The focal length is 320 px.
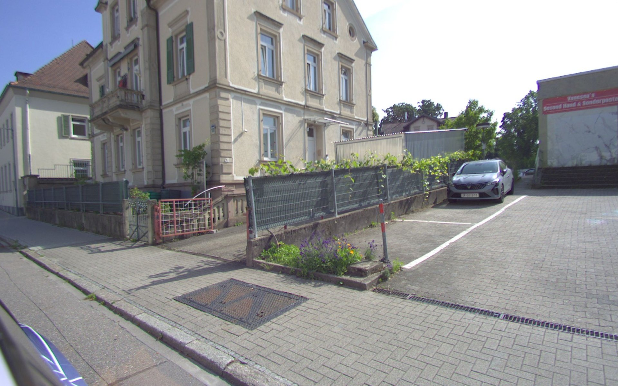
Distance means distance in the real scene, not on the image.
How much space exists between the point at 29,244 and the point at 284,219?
8.85 meters

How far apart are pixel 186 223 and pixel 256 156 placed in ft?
17.2

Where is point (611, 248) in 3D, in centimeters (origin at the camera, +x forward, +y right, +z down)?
(492, 456, 82)

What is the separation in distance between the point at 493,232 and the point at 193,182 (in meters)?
11.2

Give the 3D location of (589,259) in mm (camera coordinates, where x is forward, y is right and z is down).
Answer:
(4634, 3991, 914)

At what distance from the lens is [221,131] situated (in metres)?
12.3

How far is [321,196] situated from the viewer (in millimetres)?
7353

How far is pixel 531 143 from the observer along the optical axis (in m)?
63.4

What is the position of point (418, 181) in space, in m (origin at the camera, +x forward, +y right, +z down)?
(11.17, 3.80, -0.39)

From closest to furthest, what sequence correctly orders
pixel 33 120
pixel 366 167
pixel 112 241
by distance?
pixel 366 167
pixel 112 241
pixel 33 120

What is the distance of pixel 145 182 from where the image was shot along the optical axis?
51.5ft

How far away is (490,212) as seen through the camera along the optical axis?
897cm

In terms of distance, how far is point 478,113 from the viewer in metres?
16.1

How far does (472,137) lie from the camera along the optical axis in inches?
612

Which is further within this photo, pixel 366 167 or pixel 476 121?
pixel 476 121

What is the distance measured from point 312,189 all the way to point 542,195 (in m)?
9.02

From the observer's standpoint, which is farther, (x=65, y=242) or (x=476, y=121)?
(x=476, y=121)

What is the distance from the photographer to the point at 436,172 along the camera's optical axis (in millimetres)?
11428

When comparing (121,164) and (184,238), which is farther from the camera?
(121,164)

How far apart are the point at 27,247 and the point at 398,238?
10.6 metres

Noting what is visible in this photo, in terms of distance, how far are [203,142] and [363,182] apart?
742 centimetres

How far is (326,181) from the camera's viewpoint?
7547 millimetres

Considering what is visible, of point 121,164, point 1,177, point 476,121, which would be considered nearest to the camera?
point 476,121
